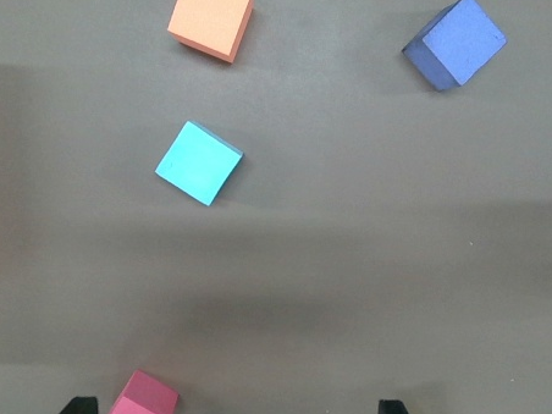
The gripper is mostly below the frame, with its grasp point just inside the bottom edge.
Prompt: How much farther forward along the approach axis is the cube at [213, 9] than the fingertips? A rough figure will do. Don't use digits.
Response: twenty-eight centimetres

Prompt: Do the fingers need to come up or go down in the wrist cam's view to aim at the blue block at [459, 39]?
Response: up

Prompt: By how much should the gripper move forward to bring its tips level with the blue block at [459, 39]? A rough figure will do. Don't use digits.
Response: twenty-nine centimetres

Prompt: Tell me whether the blue block at [459, 39] is left or right of the end effector.
Response: right

